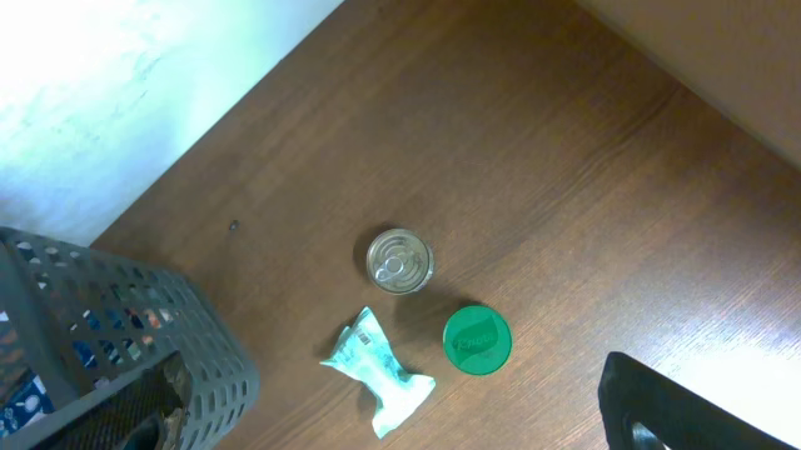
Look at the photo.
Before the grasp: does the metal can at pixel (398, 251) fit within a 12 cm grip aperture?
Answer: Yep
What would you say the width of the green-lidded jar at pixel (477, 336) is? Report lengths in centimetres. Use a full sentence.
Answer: Edge to edge, the green-lidded jar at pixel (477, 336) spans 6.3 cm.
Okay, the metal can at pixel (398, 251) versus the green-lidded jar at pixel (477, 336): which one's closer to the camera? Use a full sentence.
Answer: Between the metal can at pixel (398, 251) and the green-lidded jar at pixel (477, 336), the one closer to the camera is the green-lidded jar.
